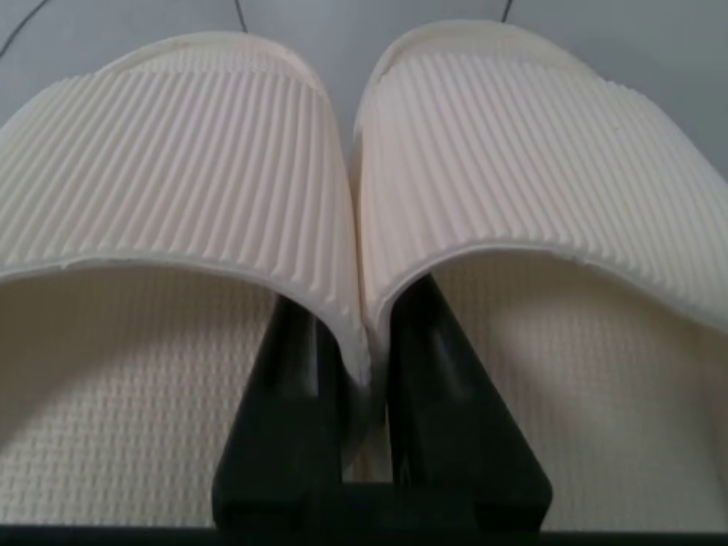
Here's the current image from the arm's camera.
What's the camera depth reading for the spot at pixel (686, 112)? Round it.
Roughly 32 cm.
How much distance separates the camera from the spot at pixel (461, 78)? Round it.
Estimated at 13 cm.
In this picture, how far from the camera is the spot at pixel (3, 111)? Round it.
Estimated at 72 cm.
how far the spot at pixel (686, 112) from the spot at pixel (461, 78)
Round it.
It comes to 26 cm.
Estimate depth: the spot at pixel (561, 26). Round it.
Its depth is about 35 cm.
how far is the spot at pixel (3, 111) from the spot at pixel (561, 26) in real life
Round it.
Straight line: 79 cm.
